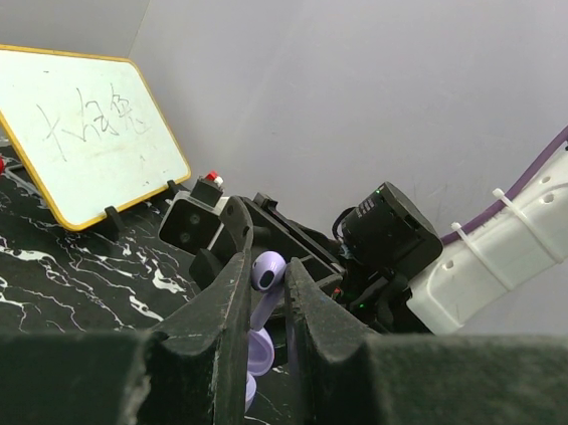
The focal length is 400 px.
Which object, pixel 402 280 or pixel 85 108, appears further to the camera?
pixel 85 108

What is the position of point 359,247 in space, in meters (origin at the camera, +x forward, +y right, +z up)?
(0.316, 0.060, -0.028)

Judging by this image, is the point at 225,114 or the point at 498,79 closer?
the point at 498,79

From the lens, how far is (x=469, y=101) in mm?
575

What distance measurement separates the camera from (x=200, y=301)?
0.326 ft

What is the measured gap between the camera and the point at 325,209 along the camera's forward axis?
0.68 m

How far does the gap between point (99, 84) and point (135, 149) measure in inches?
3.88

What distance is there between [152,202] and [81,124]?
0.499 feet

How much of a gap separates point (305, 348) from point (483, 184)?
61.3 centimetres

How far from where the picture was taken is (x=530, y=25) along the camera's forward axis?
53.1cm

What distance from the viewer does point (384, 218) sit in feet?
0.99

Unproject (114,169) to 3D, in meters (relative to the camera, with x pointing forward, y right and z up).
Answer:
(0.496, -0.217, 0.055)

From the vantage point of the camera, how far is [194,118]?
2.280 feet

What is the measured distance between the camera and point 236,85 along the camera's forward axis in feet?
2.16

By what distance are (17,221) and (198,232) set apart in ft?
0.77

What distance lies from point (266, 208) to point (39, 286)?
239mm

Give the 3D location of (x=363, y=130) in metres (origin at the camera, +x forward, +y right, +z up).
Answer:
(0.625, 0.124, 0.129)

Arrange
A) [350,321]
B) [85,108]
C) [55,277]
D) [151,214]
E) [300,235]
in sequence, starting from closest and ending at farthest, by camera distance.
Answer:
[350,321] < [300,235] < [55,277] < [85,108] < [151,214]

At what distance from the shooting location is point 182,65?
0.68 metres

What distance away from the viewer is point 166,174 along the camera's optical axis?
603 millimetres

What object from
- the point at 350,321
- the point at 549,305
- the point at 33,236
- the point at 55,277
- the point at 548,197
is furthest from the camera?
the point at 549,305

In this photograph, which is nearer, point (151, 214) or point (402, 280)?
point (402, 280)

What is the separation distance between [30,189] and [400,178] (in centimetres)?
51.8
